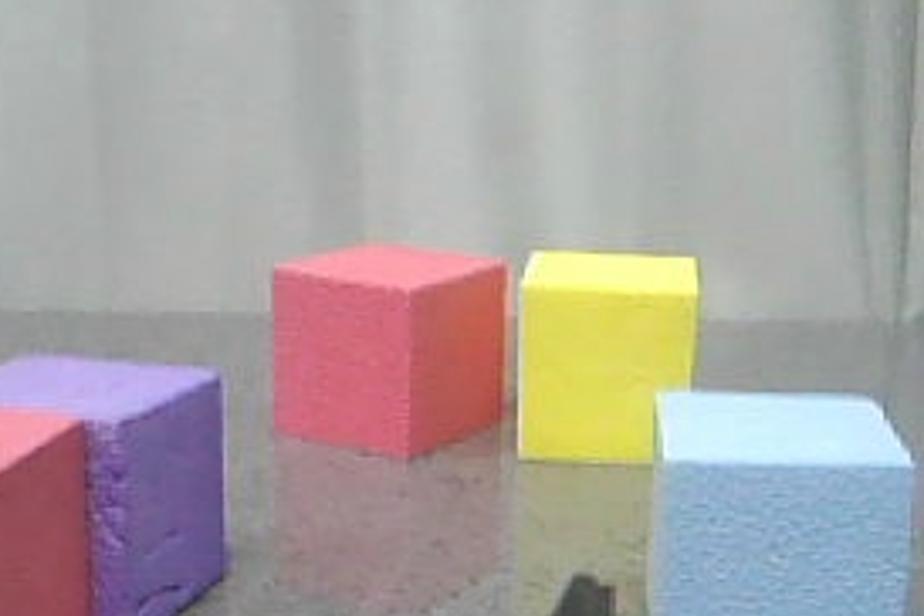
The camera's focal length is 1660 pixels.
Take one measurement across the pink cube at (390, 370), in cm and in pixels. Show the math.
Real span: about 7.8 cm
Endpoints: (390, 248), (390, 455)
Apparent span = 455 - 248 = 207 px
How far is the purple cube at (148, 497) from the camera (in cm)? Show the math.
Real span: about 7.5 cm
Endpoints: (54, 355), (207, 587)
Apparent span = sqrt((207 - 54)^2 + (587 - 355)^2) = 278 px
Distance = focal length * real span / apparent span = 1660 * 7.5 / 278 = 44.8 cm
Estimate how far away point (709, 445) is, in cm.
40.0
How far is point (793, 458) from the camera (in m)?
0.390
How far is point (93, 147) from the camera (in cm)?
75.8
